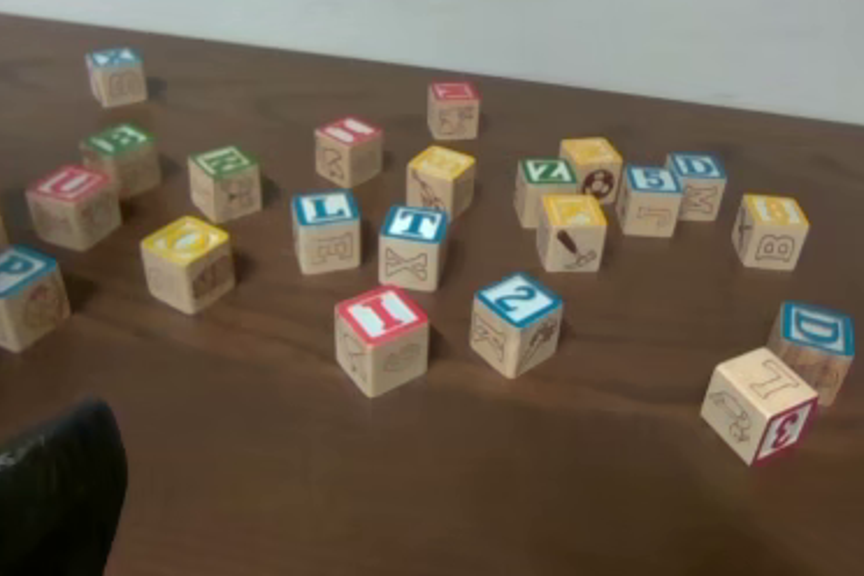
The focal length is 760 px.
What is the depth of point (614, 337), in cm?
36.4
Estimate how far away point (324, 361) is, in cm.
33.6
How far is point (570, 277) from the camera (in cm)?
40.2
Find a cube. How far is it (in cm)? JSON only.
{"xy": [762, 398], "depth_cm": 29.7}
